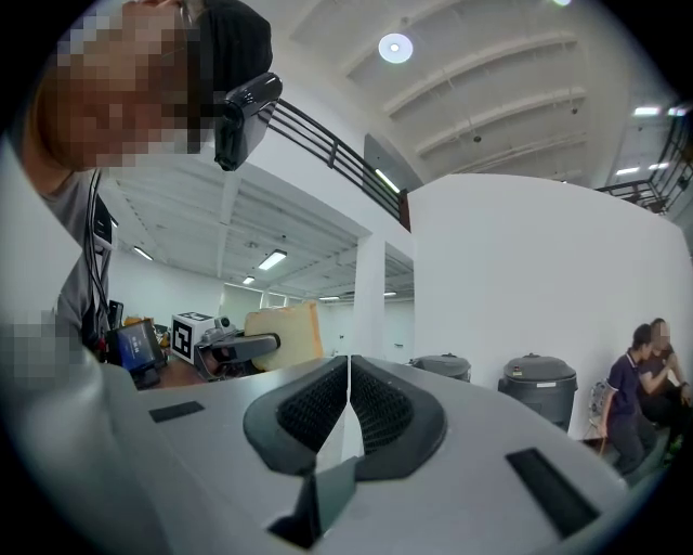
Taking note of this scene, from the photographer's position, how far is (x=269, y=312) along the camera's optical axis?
9.67 inches

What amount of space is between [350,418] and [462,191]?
282.2 cm

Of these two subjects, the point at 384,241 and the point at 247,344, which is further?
the point at 384,241

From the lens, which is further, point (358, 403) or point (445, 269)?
point (445, 269)

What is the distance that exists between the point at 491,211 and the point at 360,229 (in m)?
1.493

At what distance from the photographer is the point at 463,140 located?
2.349m

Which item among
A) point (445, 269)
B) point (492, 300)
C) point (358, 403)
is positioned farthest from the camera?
point (445, 269)

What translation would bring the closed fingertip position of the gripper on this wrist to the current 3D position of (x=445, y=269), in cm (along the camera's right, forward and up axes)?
(114.4, 162.8, 14.0)

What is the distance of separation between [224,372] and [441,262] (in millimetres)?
2073

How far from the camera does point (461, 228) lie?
164.5 centimetres

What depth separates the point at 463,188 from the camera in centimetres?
167.4

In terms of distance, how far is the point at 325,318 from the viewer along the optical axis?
17.274 ft

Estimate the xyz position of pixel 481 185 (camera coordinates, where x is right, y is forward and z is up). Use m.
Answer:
(1.620, 1.510, 1.098)

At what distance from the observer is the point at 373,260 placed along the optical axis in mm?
1600

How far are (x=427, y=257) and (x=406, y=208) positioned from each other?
946 millimetres

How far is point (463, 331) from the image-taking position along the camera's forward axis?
1.446m

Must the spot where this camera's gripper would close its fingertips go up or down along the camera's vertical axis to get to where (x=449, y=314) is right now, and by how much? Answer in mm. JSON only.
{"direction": "down", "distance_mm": 358}

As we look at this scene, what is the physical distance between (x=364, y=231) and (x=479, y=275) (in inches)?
50.56

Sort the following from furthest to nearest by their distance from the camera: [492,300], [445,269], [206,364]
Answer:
[445,269] > [492,300] > [206,364]

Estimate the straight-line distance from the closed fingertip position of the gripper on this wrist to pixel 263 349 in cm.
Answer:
17.8

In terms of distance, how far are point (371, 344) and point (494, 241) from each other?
163.4 cm

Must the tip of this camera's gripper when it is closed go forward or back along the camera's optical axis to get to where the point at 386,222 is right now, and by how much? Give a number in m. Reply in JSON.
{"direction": "forward", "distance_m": 1.735}

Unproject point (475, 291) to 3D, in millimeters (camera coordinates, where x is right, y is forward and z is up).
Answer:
(1319, 1433, -144)

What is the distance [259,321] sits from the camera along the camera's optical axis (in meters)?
0.248

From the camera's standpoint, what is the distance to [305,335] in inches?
9.04

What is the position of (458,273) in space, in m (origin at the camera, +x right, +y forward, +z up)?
(1.225, 1.608, 0.035)

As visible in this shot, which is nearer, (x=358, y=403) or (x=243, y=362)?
(x=358, y=403)
